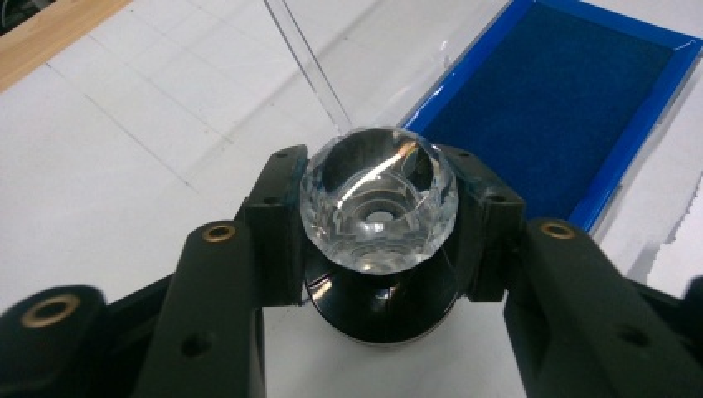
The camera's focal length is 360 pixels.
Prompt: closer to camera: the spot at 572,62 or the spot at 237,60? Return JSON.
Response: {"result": "spot at 572,62"}

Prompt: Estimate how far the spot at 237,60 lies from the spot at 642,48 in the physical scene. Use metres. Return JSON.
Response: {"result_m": 0.206}

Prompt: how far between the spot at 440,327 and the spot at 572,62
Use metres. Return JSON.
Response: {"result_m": 0.133}

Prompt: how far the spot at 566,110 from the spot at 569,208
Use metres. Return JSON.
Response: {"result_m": 0.047}

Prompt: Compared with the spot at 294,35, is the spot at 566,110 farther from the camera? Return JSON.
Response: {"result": false}

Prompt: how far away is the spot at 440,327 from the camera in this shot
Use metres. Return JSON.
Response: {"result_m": 0.134}

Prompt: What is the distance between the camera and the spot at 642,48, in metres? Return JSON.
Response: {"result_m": 0.162}

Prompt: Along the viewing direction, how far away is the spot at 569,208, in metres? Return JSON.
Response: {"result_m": 0.134}

